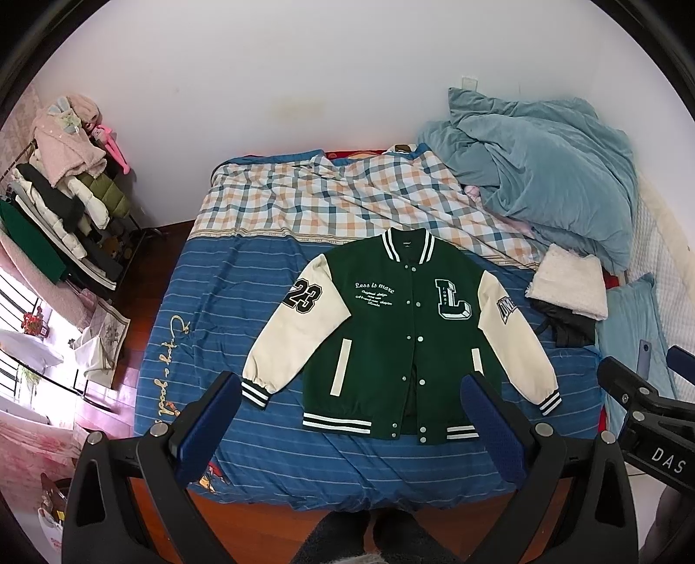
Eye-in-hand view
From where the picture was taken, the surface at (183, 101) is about 84.3 centimetres away.
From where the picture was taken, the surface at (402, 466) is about 50.6 centimetres away.
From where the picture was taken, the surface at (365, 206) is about 93.8 centimetres away.
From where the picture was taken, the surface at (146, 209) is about 138.2 centimetres away.
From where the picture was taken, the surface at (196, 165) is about 117.6 centimetres away.
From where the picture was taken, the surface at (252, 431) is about 56.3 centimetres away.
